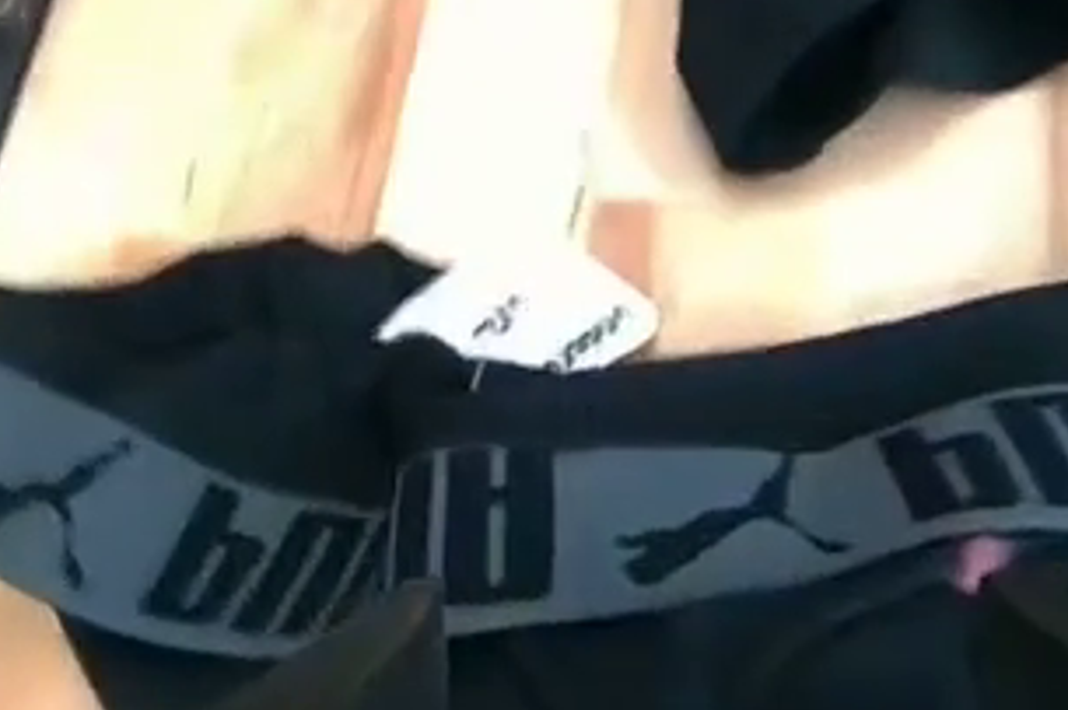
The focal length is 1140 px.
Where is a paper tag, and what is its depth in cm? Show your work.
Pixel: (523, 320)
Opposite edges: (419, 291), (660, 318)
Size in the image = √((660 − 419)² + (318 − 291)²) = 243 px
Physical size ≈ 4.7 cm
Depth = focal length × physical size ÷ size in the image = 1140 × 4.7 ÷ 243 = 22.0 cm
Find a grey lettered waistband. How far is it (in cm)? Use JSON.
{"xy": [880, 494], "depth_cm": 17.1}
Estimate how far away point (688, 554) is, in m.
0.174
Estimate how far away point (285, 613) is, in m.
0.193
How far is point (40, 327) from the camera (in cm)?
22.2
